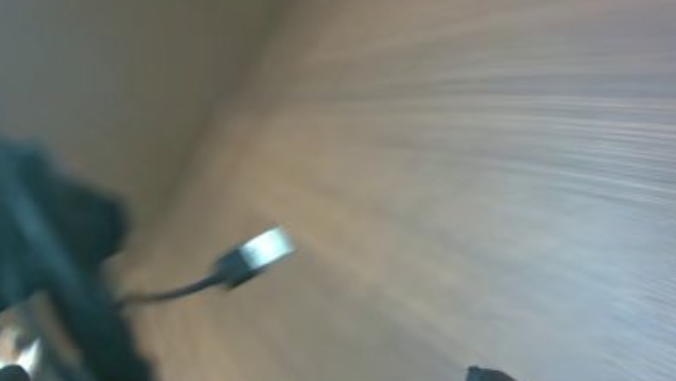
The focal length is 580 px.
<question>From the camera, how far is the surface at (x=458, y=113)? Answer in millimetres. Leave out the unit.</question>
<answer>401</answer>
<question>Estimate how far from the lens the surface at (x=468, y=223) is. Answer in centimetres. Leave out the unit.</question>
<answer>34.2</answer>
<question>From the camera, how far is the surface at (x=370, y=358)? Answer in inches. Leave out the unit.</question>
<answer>13.9</answer>
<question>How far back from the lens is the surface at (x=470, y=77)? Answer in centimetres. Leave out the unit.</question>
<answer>40.9</answer>
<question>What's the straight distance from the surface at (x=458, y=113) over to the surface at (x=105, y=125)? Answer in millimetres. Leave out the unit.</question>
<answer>659</answer>
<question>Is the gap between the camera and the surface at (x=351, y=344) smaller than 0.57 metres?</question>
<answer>yes</answer>
